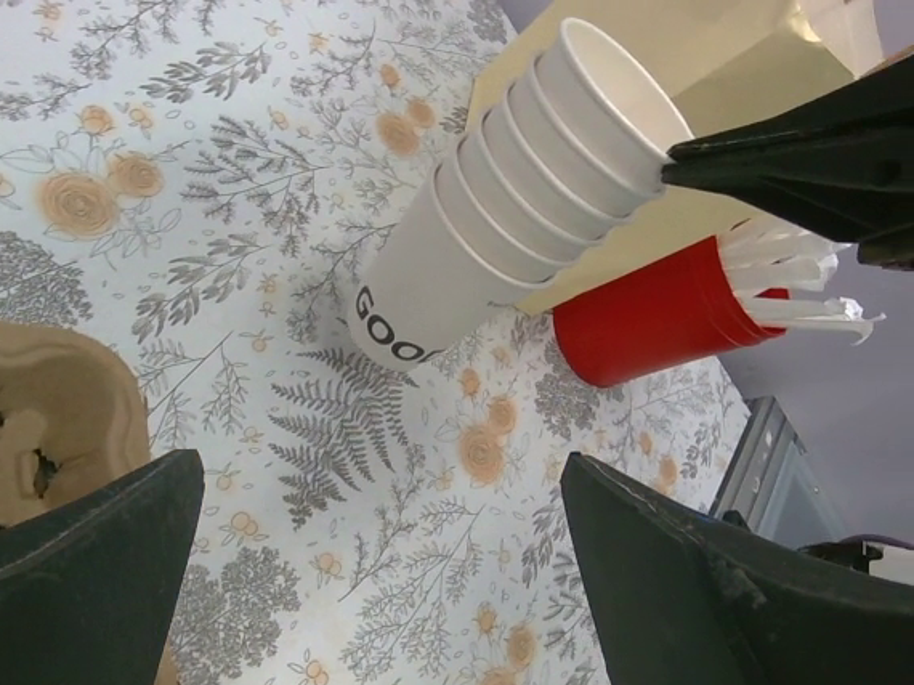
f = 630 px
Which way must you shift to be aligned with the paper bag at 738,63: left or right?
Right.

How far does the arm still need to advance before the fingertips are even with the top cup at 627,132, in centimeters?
About 15.2cm.

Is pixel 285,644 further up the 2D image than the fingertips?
No.

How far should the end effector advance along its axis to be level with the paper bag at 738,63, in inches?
About 9.6in.

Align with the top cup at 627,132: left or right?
Right.

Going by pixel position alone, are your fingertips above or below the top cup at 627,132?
Below.

